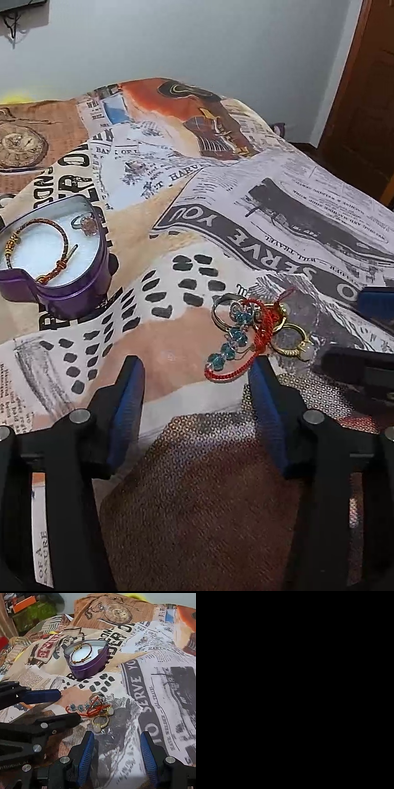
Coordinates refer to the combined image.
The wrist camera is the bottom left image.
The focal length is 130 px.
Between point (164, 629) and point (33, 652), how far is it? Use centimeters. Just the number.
40.5

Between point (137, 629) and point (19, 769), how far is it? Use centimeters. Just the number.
40.6

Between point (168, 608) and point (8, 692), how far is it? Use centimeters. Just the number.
78.7

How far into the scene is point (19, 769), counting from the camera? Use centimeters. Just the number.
7.3

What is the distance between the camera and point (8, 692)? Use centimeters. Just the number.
13.5

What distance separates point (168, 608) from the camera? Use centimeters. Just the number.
54.3

